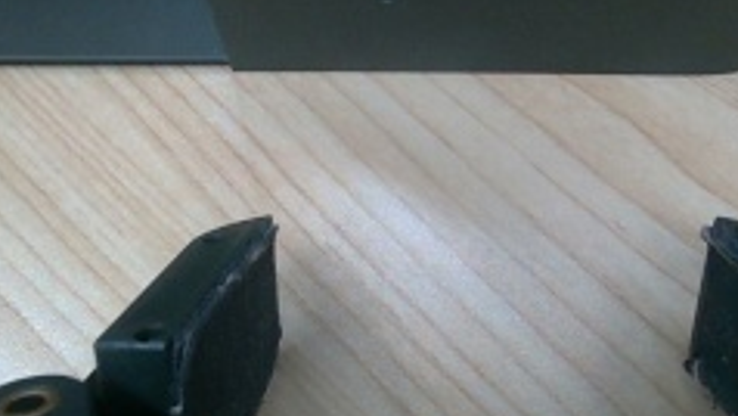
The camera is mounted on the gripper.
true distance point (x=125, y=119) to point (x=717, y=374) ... 11 centimeters
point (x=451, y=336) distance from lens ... 11 centimeters
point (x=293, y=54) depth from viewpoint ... 13 centimeters
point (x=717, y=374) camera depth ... 9 centimeters
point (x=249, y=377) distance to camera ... 8 centimeters
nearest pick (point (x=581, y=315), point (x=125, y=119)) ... point (x=581, y=315)
